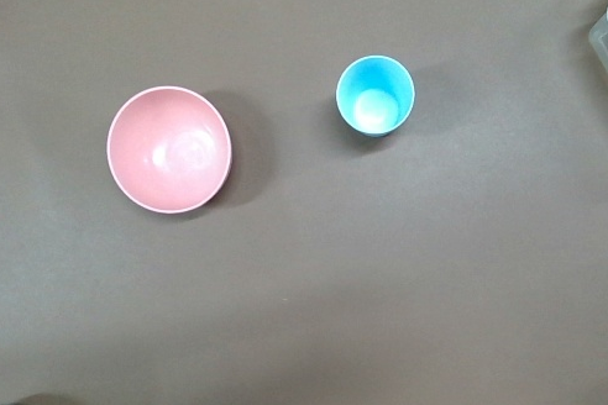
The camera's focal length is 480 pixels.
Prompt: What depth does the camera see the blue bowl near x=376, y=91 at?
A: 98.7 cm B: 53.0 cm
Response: B

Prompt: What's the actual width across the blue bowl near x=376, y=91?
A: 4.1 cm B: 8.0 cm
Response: B

